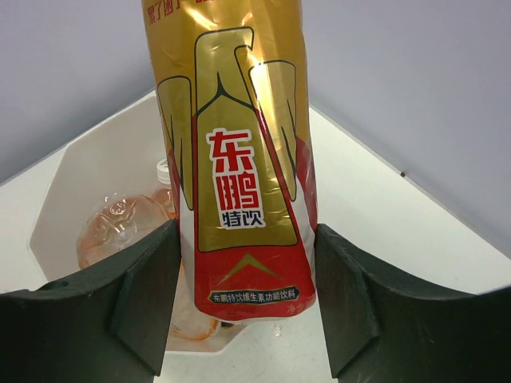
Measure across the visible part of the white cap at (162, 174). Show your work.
Physical span ≈ 2.5 cm
Edges: (160, 160), (164, 183)
Span in pixels = √((164 − 160)² + (183 − 160)²) = 23 px
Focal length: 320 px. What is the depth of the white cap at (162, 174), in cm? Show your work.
Depth = focal length × physical span ÷ span in pixels = 320 × 2.5 ÷ 23 = 34.8 cm
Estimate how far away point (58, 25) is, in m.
0.51
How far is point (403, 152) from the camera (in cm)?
56.7
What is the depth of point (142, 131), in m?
0.30
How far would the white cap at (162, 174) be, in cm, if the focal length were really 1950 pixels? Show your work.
Depth = focal length × physical span ÷ span in pixels = 1950 × 2.5 ÷ 23 = 212.0 cm
